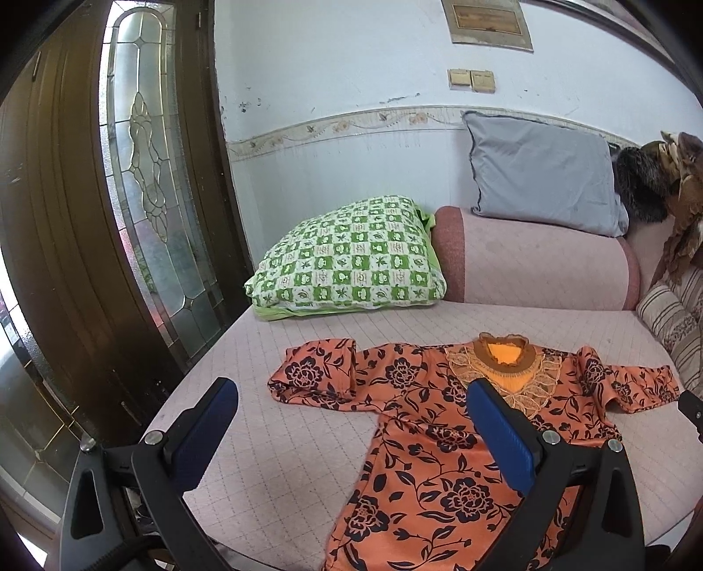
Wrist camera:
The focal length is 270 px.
Compare point (399,305) with point (337,352): which one is closer to the camera?
point (337,352)

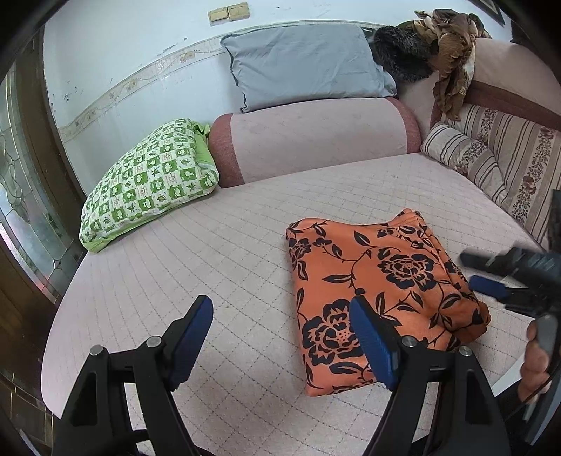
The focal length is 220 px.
Compare point (327,396) with point (375,333): which one is closer to the camera?
point (375,333)

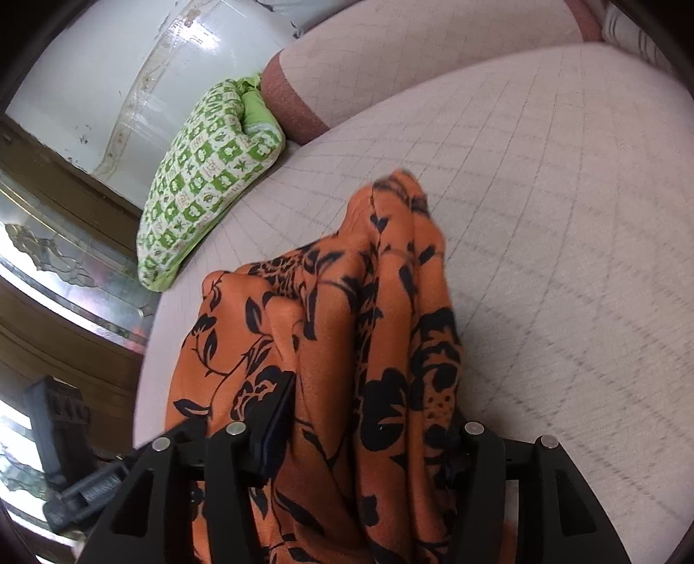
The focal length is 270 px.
Compare point (259,313) with point (519,355): which one is closer to the camera?
point (519,355)

